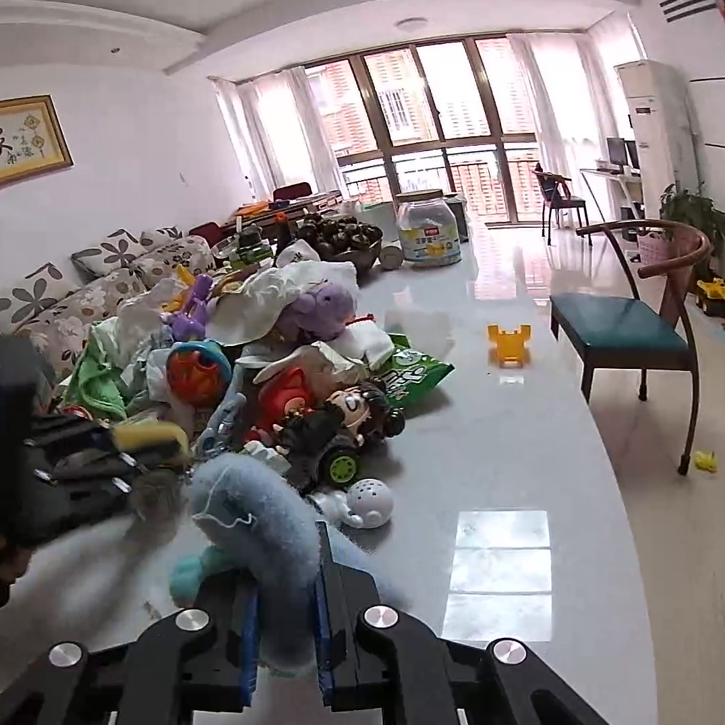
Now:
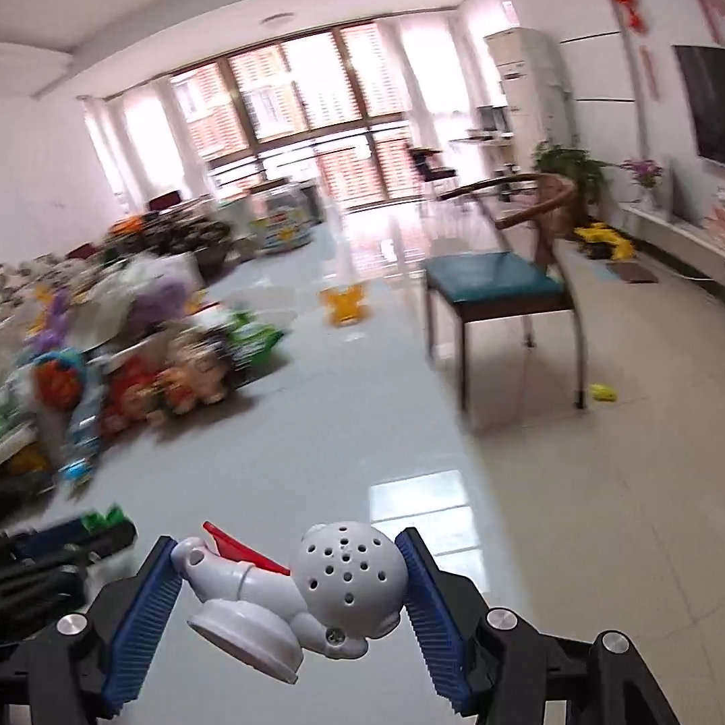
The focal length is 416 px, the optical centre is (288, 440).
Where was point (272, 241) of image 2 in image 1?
[419, 255]
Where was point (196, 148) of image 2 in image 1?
[328, 142]
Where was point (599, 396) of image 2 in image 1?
[701, 464]
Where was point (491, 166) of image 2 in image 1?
[619, 202]
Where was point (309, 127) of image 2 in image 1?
[439, 137]
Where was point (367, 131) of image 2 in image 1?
[496, 148]
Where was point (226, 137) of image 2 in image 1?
[356, 135]
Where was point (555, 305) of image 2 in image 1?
[678, 364]
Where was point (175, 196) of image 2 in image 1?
[304, 188]
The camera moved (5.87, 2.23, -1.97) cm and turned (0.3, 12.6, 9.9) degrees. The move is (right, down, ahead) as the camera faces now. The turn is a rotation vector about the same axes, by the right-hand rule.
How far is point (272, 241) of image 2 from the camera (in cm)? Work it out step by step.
Same point in image 1: (419, 255)
Lens distortion: too large to triangulate
Estimated depth ≈ 75.9 cm
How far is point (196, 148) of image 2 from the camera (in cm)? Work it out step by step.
Same point in image 1: (328, 142)
Lens distortion: too large to triangulate
Estimated depth ≈ 366.7 cm
